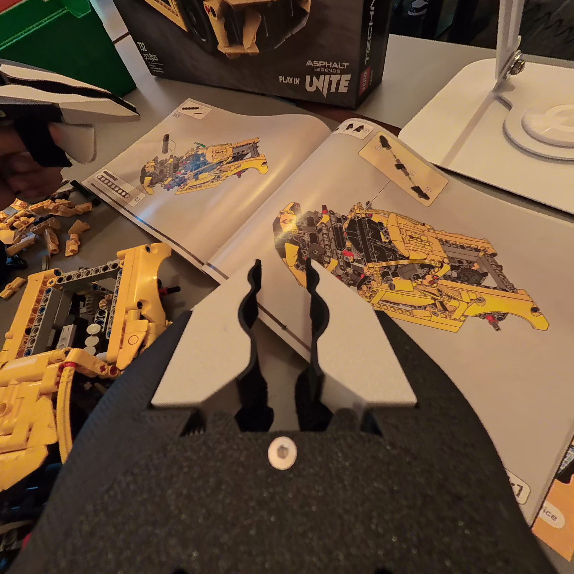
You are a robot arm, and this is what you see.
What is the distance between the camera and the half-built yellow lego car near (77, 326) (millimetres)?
approximately 169 mm
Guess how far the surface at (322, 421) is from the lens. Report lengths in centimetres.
approximately 15.2 cm
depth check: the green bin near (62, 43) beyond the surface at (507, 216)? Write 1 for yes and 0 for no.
1
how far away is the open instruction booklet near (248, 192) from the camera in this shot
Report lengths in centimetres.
approximately 21.8 cm
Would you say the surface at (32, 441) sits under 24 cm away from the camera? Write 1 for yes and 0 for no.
1
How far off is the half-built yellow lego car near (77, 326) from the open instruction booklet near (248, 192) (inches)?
approximately 6.6 in
